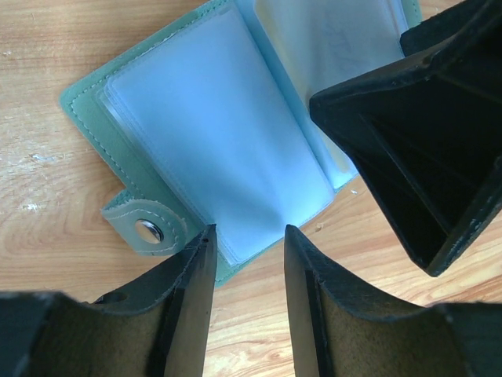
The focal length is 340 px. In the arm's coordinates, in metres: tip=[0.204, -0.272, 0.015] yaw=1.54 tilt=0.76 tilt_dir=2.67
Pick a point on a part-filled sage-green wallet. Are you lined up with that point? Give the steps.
Part-filled sage-green wallet: pixel (189, 111)
Where the gripper would land if it went straight down: (246, 229)
Gap right in the image ≈ -0.026 m
Gap up in the image ≈ 0.051 m
Image right, in the arm's axes = (cos(yaw), sin(yaw)) = (cos(1.54), sin(1.54)) = (0.031, 1.000)
Image up, in the arm's axes = (-sin(yaw), cos(yaw)) = (-1.000, 0.031)
Move = gap right * image right + gap up * image up = -0.026 * (0.031, 1.000) + 0.051 * (-1.000, 0.031) = (-0.052, -0.024) m
Goal = tip + move = (0.204, -0.272) + (-0.052, -0.024) = (0.152, -0.296) m
Distance to move = sqrt((-0.052)^2 + (-0.024)^2) = 0.057 m
Lined up (within 0.02 m)? 0.057 >= 0.02, so no
